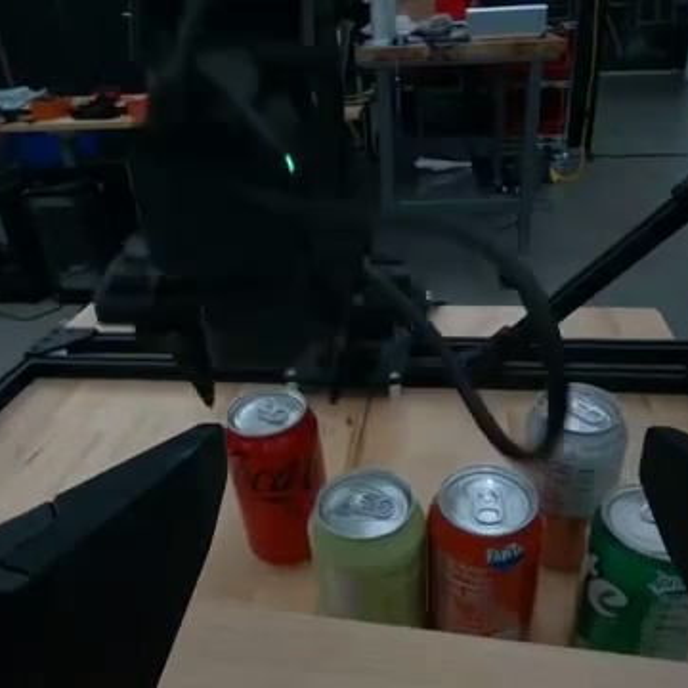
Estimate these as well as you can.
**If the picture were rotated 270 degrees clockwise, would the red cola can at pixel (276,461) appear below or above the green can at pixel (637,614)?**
below

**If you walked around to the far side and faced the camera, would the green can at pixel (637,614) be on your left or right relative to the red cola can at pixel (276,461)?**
left

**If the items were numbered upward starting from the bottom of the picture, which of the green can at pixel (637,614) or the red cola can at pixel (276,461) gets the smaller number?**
the green can

